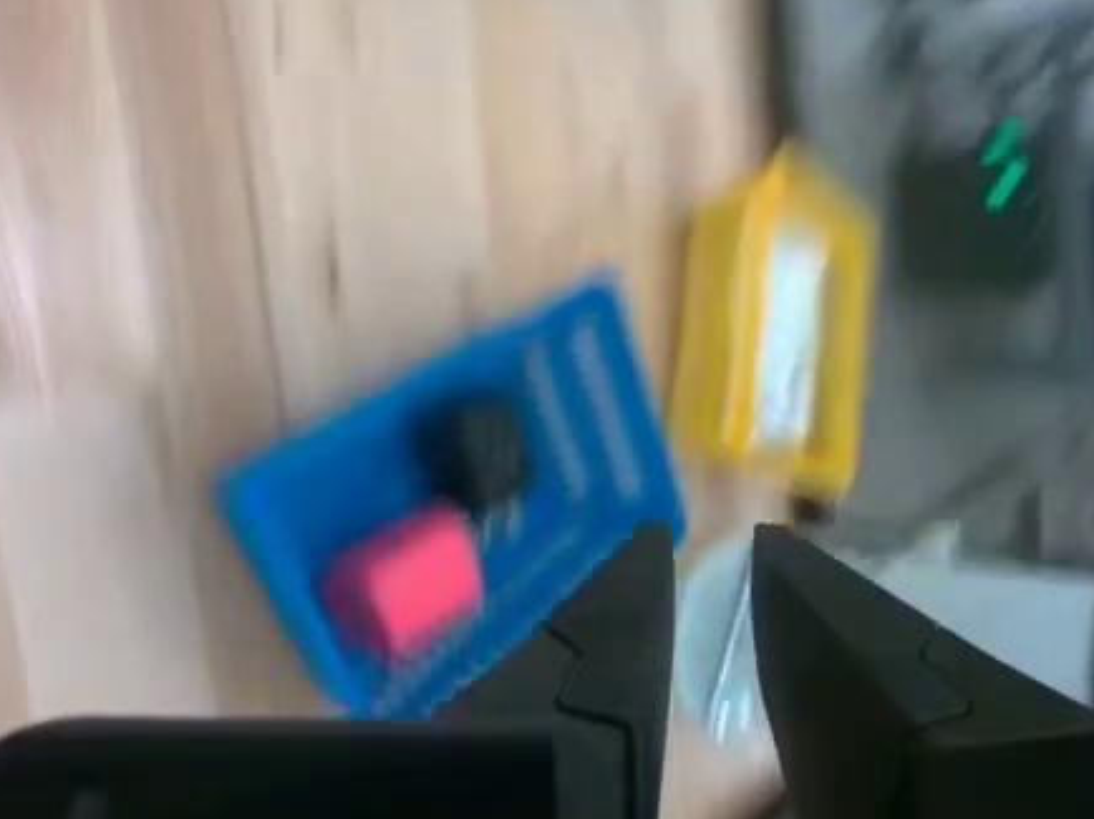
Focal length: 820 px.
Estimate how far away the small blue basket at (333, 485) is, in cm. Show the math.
Real span ~ 14.2 cm
Edge pixels: (279, 619), (653, 419)
Span in the image = sqrt((653 - 279)**2 + (619 - 419)**2) = 424 px
Distance from the camera = focal length * real span / span in the image = 820 * 14.2 / 424 = 27.5 cm
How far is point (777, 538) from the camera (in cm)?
9.9
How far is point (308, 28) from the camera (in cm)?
24.9
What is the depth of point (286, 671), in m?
0.26
